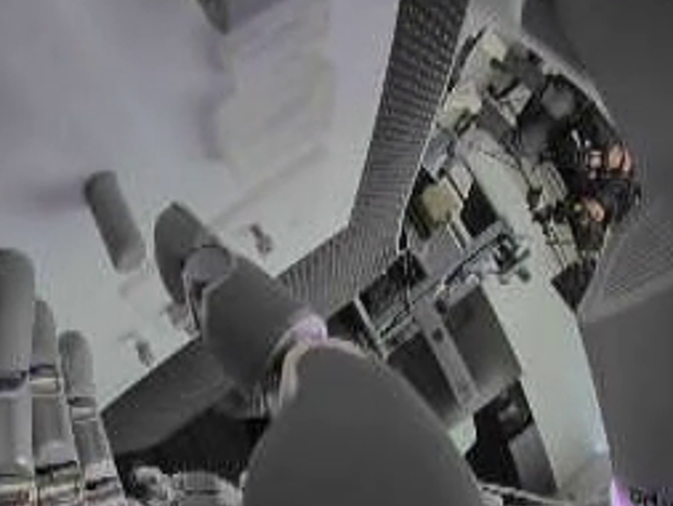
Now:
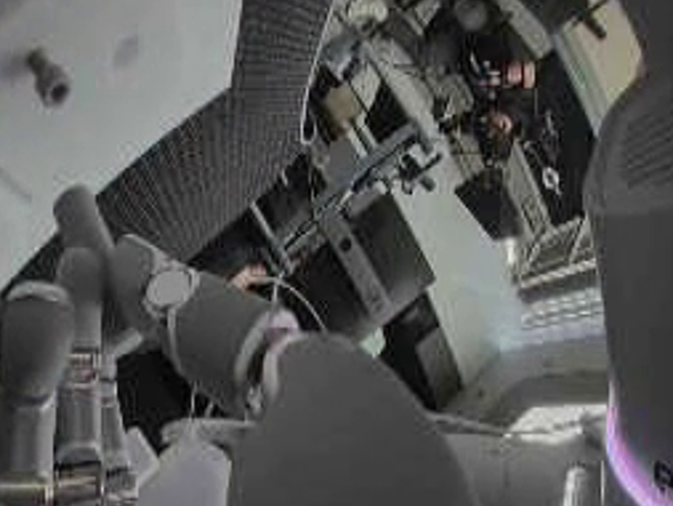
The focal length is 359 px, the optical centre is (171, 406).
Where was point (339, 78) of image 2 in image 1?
[434, 176]
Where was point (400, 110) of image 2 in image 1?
[490, 207]
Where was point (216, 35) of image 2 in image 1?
[343, 196]
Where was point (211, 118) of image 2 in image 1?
[333, 240]
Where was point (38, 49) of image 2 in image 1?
[255, 213]
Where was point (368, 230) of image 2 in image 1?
[459, 322]
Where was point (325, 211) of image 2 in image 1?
[420, 302]
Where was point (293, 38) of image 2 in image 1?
[393, 185]
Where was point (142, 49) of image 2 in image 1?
[302, 209]
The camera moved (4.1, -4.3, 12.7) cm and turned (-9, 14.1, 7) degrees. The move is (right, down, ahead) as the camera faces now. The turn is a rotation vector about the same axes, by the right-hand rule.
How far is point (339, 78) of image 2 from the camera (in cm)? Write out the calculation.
In image 1: (434, 176)
Lens distortion: too large to triangulate
Estimated depth ≈ 101.8 cm
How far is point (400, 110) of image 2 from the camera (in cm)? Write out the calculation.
In image 1: (490, 207)
Lens distortion: too large to triangulate
Estimated depth ≈ 93.4 cm
